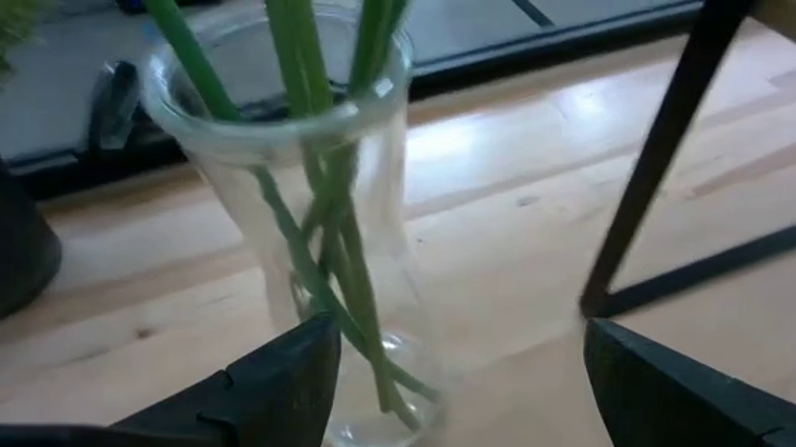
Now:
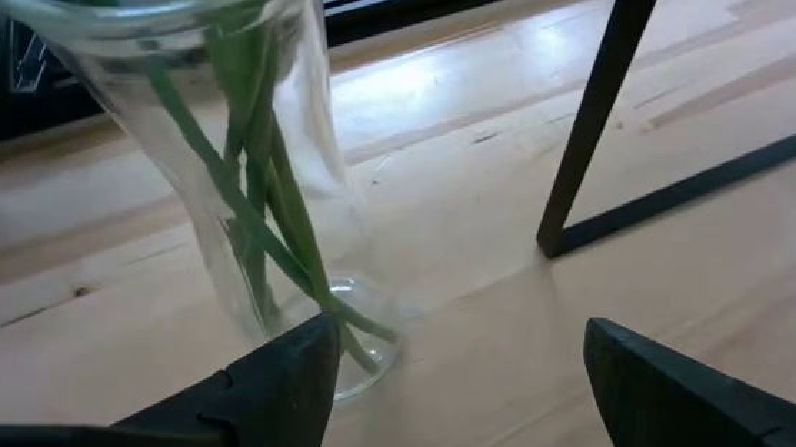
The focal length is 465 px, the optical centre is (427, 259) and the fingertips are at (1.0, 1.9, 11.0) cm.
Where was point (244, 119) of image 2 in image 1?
[325, 203]
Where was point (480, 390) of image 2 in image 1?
out of view
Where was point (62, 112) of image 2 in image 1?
[141, 163]
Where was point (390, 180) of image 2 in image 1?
[435, 239]
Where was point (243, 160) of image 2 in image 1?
[319, 235]
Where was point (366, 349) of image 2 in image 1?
[408, 404]
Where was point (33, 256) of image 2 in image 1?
[105, 297]
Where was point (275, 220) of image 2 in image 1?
[338, 283]
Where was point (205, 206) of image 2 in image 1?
[278, 272]
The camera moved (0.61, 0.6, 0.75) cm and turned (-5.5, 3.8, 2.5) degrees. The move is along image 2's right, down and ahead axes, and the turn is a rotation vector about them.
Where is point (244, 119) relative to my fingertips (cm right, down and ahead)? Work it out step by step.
In image 1: (325, 203)
Lens distortion: small
Without the rotation = (325, 203) rotated by (5.5, -3.8, -2.5) degrees = (287, 161)
Shift in x = 287 - 244 = 43 px
Pixels from centre = 287 - 427 = -140 px
Depth = (focal length * move right - pixels from centre * move ahead) / shift = (465 * 0.61 - (-140) * 0.75) / 43 = (283.65 - (-105)) / 43 = 388.65 / 43 = 9.0 cm
Right of the camera = (x - centre x) * depth / focal length = (244 - 427) * 9.0 / 465 = -3.5 cm
Down from the camera = (y - centre y) * depth / focal length = (119 - 259) * 9.0 / 465 = -2.7 cm
From the fingertips = (right, down, depth) - fingertips = (-3.5, -2.7, 9.0) - (1.0, 1.9, 11.0) = (-4.5, -4.6, -2.0) cm
Would closing now pinch that exact spot? no
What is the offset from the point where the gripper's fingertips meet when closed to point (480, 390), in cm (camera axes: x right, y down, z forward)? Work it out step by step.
In image 1: out of view, so can't triangulate
Estimated depth ≈ 17.3 cm
Right of the camera = (x - centre x) * depth / focal length = (480 - 427) * 17.3 / 465 = 2.0 cm
Down from the camera = (y - centre y) * depth / focal length = (390 - 259) * 17.3 / 465 = 4.9 cm
From the fingertips = (right, down, depth) - fingertips = (2.0, 4.9, 17.3) - (1.0, 1.9, 11.0) = (1.0, 3.0, 6.3) cm
Would closing now pinch that exact spot? no
